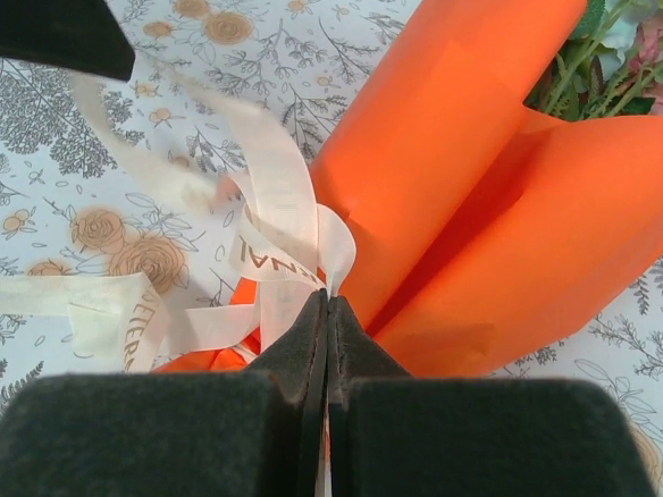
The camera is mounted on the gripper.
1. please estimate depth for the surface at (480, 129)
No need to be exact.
19 cm
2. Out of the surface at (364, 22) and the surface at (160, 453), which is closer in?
the surface at (160, 453)
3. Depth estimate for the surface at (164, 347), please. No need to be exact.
22 cm
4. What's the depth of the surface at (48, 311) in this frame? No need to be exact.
25 cm
